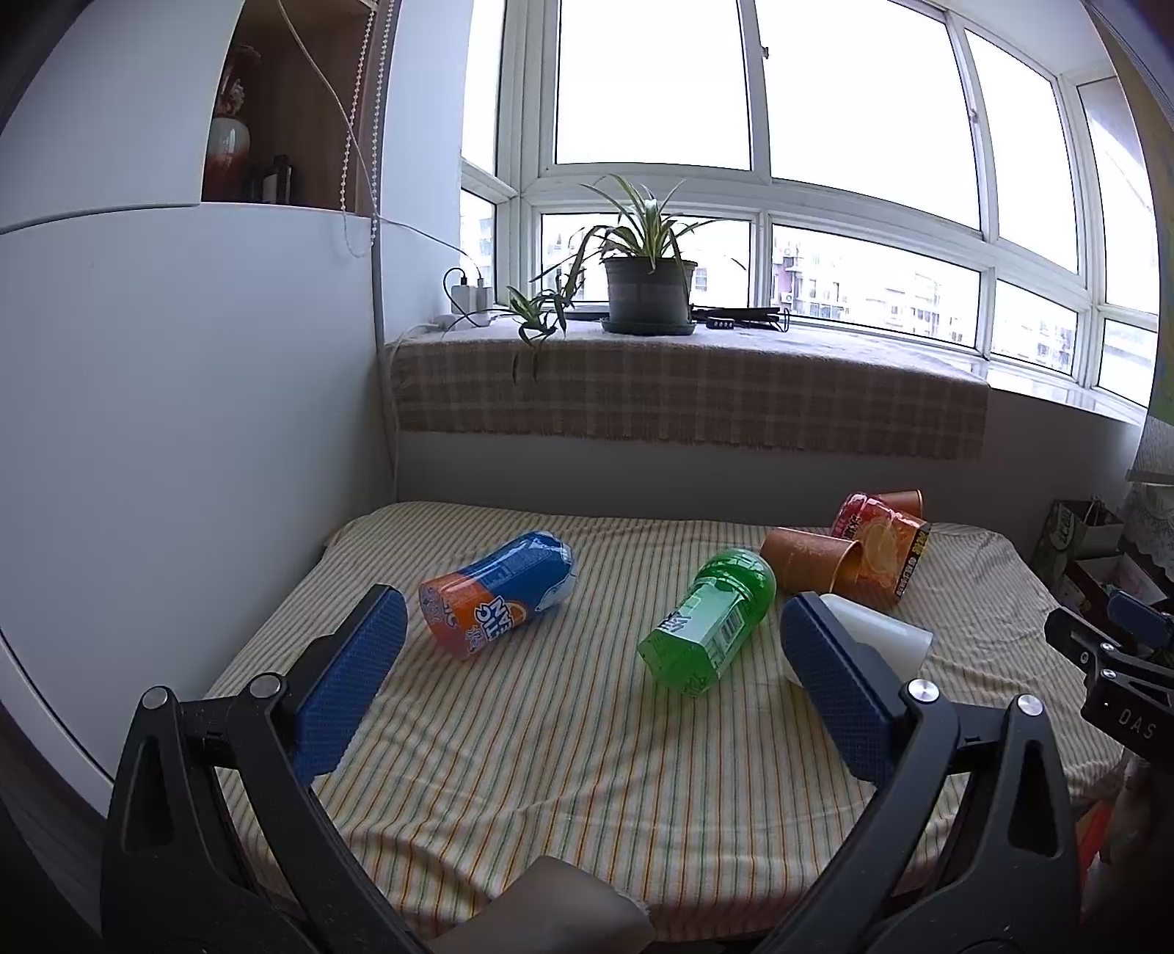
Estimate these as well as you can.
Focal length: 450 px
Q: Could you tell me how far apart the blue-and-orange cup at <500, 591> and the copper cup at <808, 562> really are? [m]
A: about 0.250 metres
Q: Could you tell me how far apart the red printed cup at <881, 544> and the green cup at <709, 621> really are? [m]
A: about 0.201 metres
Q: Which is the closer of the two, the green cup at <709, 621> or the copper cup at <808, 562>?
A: the green cup
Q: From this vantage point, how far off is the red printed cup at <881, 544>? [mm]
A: about 345 millimetres
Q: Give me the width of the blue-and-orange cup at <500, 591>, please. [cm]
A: about 5.8 centimetres
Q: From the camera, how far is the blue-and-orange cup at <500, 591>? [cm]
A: about 31.3 centimetres
